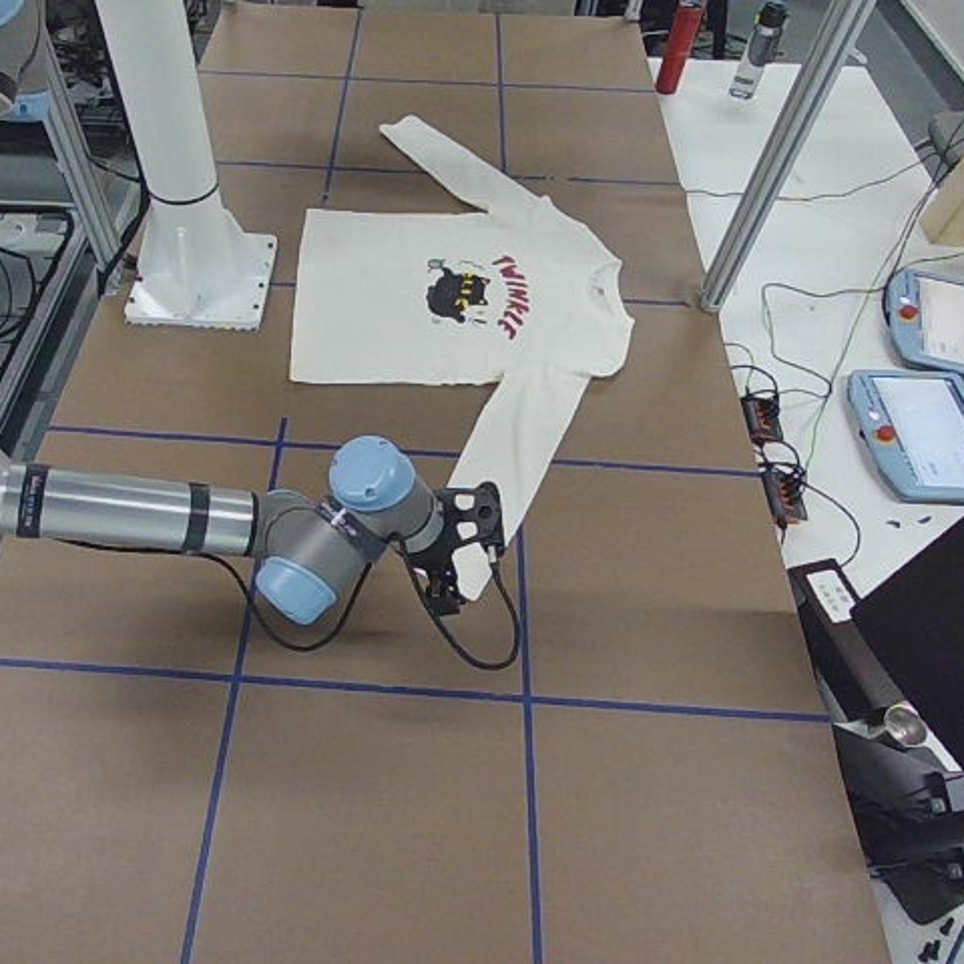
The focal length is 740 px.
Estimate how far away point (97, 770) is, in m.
0.954
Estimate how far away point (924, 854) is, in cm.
94.4
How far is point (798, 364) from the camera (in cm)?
150.3
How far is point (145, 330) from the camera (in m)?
1.405
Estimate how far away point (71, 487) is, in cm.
75.3
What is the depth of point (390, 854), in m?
0.897
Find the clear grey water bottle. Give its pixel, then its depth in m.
(764, 39), 1.975 m
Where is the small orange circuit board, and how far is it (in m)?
(760, 410), 1.381 m
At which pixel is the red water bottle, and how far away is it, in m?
(683, 33), 1.969 m
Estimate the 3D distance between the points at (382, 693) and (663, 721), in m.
0.377
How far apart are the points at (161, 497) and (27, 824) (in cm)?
47.5
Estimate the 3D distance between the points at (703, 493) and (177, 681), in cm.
85.9
